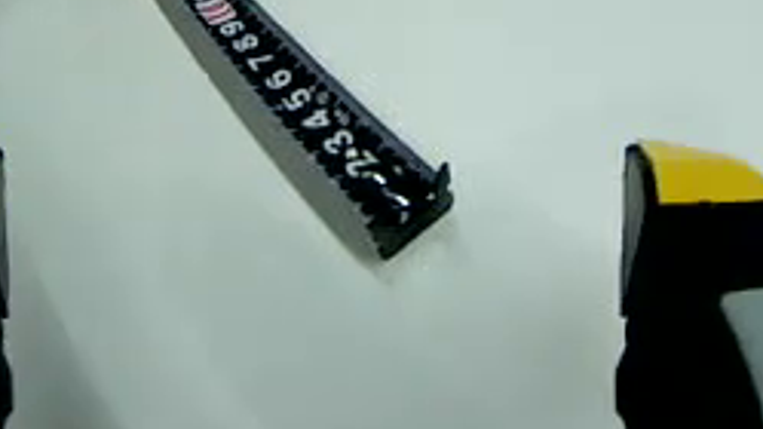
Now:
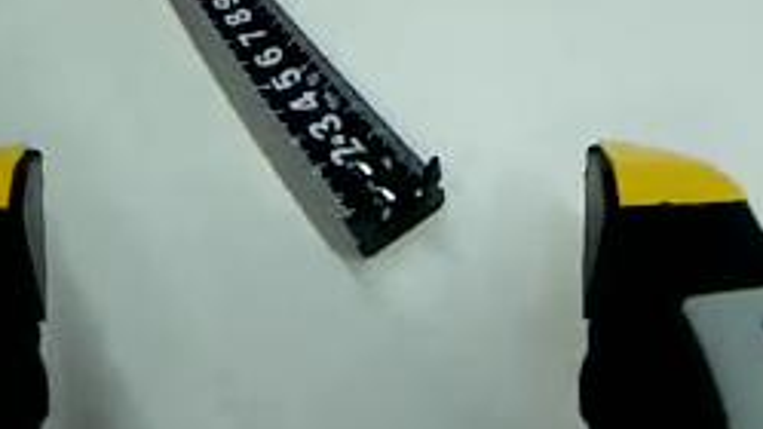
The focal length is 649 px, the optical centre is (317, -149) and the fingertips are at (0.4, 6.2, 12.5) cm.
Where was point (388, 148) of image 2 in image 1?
[399, 158]
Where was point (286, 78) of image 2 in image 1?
[297, 98]
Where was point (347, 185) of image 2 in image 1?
[364, 194]
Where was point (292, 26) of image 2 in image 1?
[299, 49]
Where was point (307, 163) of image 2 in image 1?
[324, 176]
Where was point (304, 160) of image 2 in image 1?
[321, 174]
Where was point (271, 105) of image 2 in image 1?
[285, 125]
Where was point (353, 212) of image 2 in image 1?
[372, 219]
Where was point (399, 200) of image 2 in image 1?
[413, 205]
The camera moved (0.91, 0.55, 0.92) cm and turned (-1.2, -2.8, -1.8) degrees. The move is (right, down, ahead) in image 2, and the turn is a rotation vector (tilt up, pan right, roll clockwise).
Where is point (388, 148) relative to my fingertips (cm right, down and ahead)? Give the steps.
Match in image 1: (399, 158)
Lens distortion: noticeable, but triangulation still works here
Corrected for the turn = (399, 158) rotated by (1.2, 2.8, 1.8) degrees = (421, 147)
Parallax in x = 421 − 388 = 33 px
Pixels from centre = 421 − 317 = 104 px
Depth = (focal length × move right − pixels from centre × move ahead) ÷ parallax = (649 × 0.91 − 104 × 0.92) ÷ 33 = (590.59 − 95.68) ÷ 33 = 494.91 ÷ 33 = 15.0 cm
Right of the camera ≈ 1.8 cm
Down from the camera ≈ 7.5 cm
From the fingertips = (right, down, depth) − fingertips = (1.8, 7.5, 15.0) − (0.4, 6.2, 12.5) = (1.4, 1.3, 2.5) cm
Between the fingers? no
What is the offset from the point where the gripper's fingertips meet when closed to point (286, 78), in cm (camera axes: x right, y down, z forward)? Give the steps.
Match in image 1: (297, 98)
Lens distortion: small
Corrected for the turn = (297, 98) rotated by (1.2, 2.8, 1.8) degrees = (321, 82)
Parallax in x = 321 − 286 = 35 px
Pixels from centre = 321 − 317 = 4 px
Depth = (focal length × move right − pixels from centre × move ahead) ÷ parallax = (649 × 0.91 − 4 × 0.92) ÷ 35 = (590.59 − 3.68) ÷ 35 = 586.91 ÷ 35 = 16.8 cm
Right of the camera ≈ -0.8 cm
Down from the camera ≈ 6.1 cm
From the fingertips = (right, down, depth) − fingertips = (-0.8, 6.1, 16.8) − (0.4, 6.2, 12.5) = (-1.2, -0.1, 4.3) cm
Between the fingers? no
